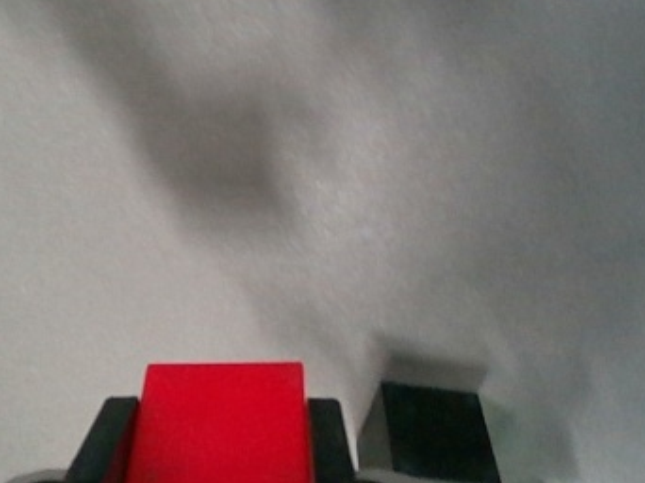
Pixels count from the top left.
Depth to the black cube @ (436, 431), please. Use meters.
0.230 meters
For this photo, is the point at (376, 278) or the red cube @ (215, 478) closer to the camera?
the red cube @ (215, 478)
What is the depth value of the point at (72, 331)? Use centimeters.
22.1 centimeters
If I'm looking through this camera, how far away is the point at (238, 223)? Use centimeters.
19.8 centimeters
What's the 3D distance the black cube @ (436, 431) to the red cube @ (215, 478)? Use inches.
4.4 inches
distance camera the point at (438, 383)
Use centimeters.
24.4 centimeters
